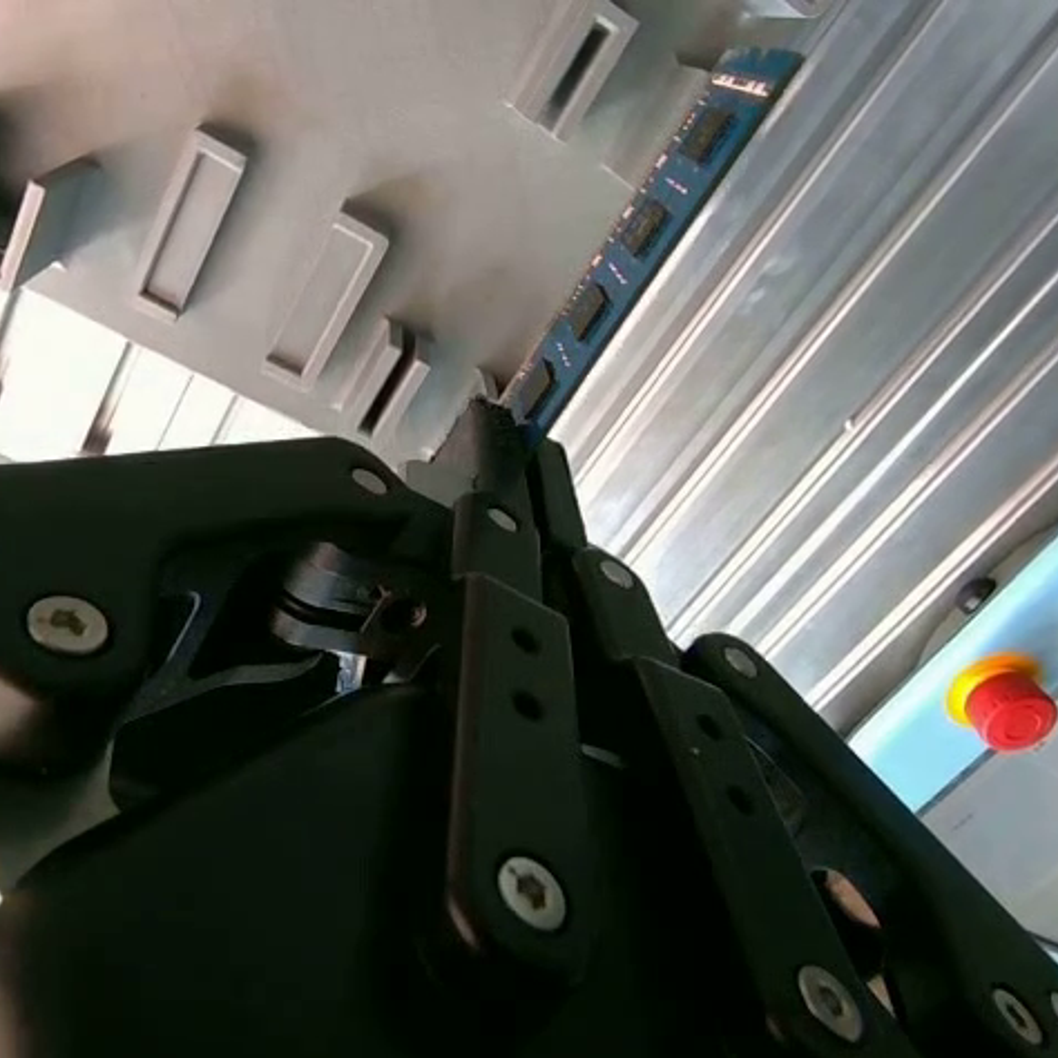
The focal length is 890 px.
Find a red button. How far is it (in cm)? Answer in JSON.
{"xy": [1012, 713], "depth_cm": 32.5}
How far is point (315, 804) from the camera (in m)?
0.074
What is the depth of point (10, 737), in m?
0.072
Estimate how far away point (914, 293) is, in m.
0.299
